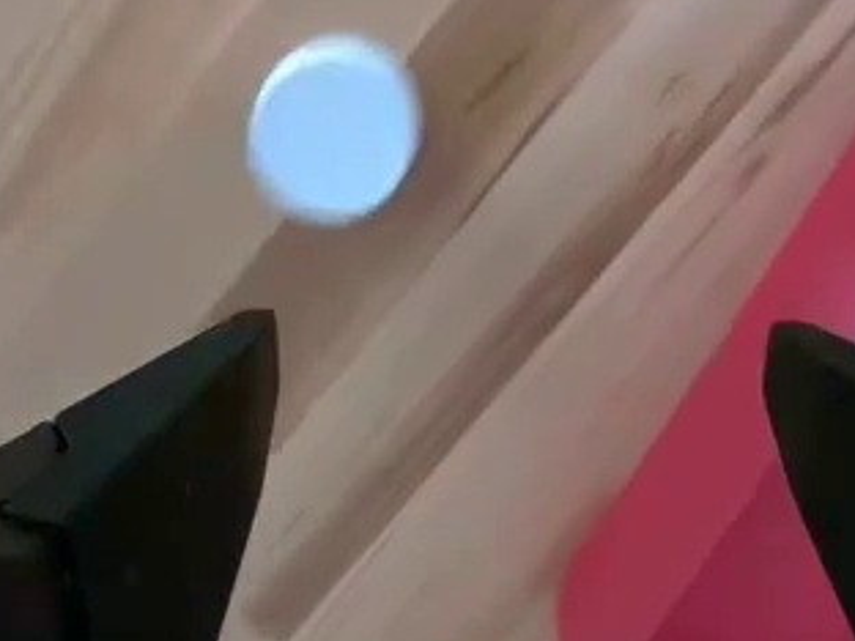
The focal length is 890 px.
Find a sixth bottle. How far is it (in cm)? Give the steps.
Position in the image: (335, 130)
Opposite edges: (248, 130), (420, 130)
Span in pixels = 420 - 248 = 172 px
Physical span ≈ 3.7 cm
Depth = focal length × physical span / span in pixels = 890 × 3.7 / 172 = 19.1 cm
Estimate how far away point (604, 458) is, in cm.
29.1
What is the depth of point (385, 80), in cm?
19.3
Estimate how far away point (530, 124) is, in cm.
26.6
